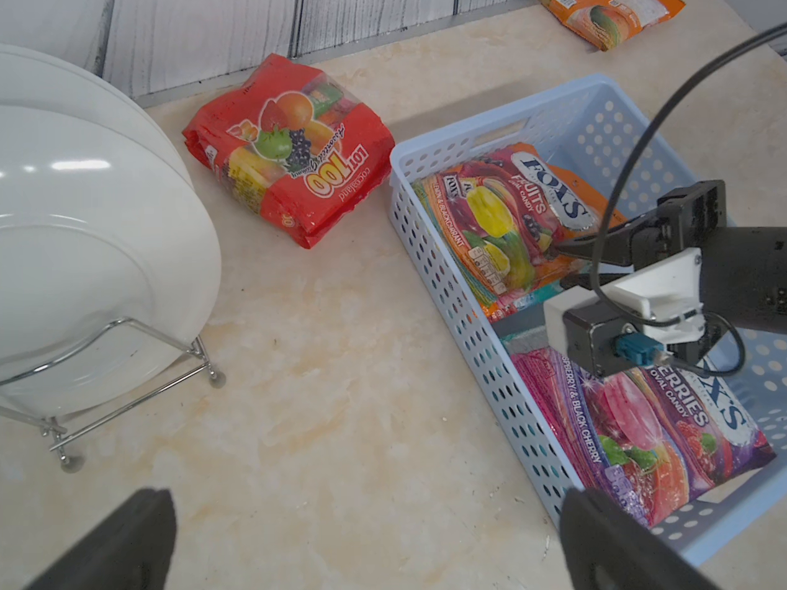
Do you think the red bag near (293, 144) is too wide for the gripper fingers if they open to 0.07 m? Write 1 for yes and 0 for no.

1

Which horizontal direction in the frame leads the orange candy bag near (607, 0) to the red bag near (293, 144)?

Left.

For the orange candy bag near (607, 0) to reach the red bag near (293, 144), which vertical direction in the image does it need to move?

Down.

